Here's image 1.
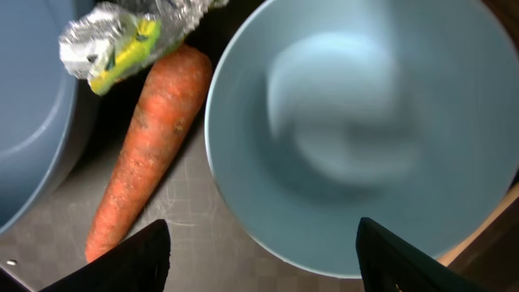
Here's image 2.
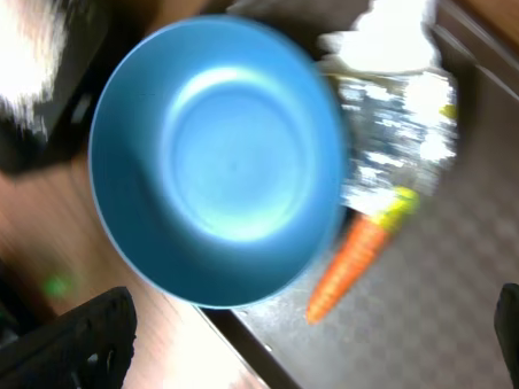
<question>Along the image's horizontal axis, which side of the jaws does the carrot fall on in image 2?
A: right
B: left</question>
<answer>A</answer>
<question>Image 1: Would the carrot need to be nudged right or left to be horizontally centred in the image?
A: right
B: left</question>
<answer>A</answer>
